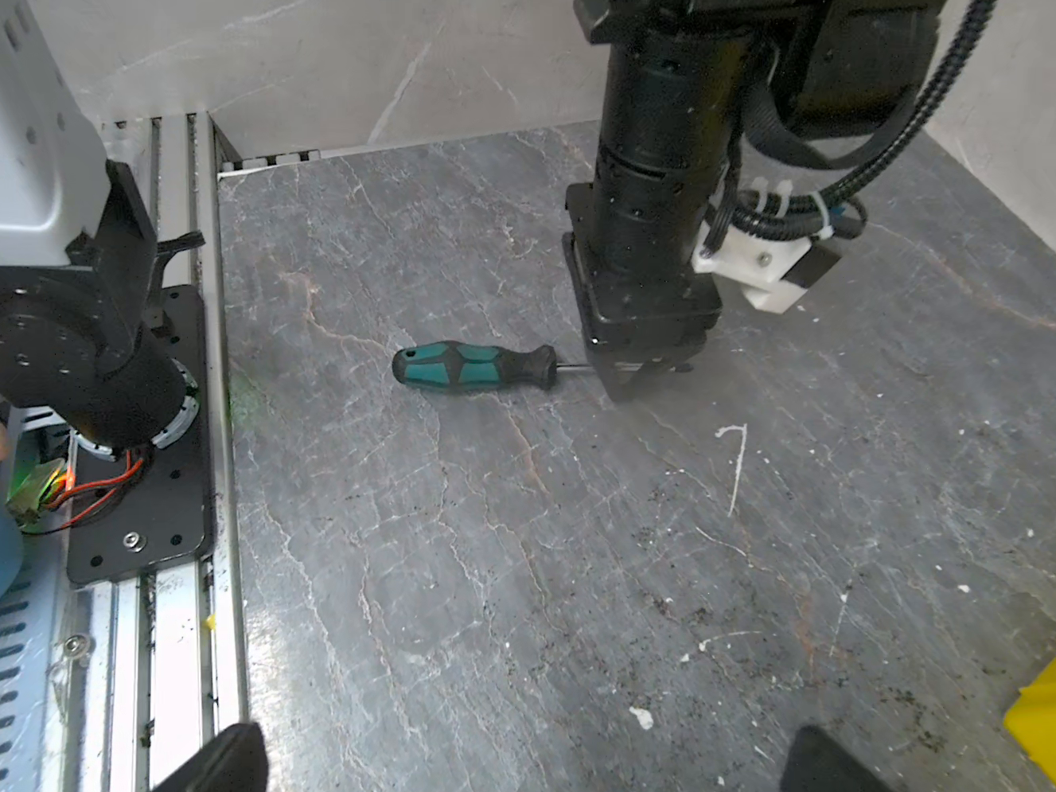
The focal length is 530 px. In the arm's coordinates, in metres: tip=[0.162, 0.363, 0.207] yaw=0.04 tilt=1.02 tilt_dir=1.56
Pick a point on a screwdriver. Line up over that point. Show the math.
Screwdriver: pixel (455, 368)
Spot straight below the gripper: (491, 777)
Offset right in the image ~ -0.030 m
Offset up in the image ~ 0.214 m
Image right, in the arm's axes = (cos(yaw), sin(yaw)) = (cos(0.04), sin(0.04)) = (0.999, 0.040)
Image up, in the arm's axes = (-sin(yaw), cos(yaw)) = (-0.040, 0.999)
Move = offset right * image right + offset up * image up = -0.030 * (0.999, 0.040) + 0.214 * (-0.040, 0.999) = (-0.039, 0.213) m
Target = tip + move = (0.162, 0.363) + (-0.039, 0.213) = (0.123, 0.576) m
Length of the move = sqrt((-0.039)**2 + 0.213**2) = 0.217 m
Already lined up (within 0.02 m)? 0.217 >= 0.02, so no
